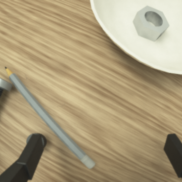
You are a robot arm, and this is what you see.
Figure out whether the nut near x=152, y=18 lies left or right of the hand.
The answer is right.
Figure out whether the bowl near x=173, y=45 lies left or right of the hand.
The answer is right.
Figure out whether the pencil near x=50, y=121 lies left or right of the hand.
The answer is left.
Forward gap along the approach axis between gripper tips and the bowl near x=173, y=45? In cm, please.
That'd be 9.9 centimetres.
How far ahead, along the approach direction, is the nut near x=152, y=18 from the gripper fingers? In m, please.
About 0.109 metres along the axis.
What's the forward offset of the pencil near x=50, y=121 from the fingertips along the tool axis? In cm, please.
Something like 3.3 centimetres.
